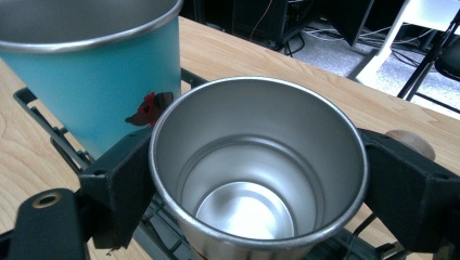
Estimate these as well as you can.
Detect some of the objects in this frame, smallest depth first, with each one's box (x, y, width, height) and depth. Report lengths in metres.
teal metal cup: [0, 0, 182, 158], 0.088 m
round wooden knob: [385, 130, 51, 30], 0.269 m
black chair: [397, 10, 63, 104], 0.734 m
black computer tower: [232, 0, 83, 44], 1.435 m

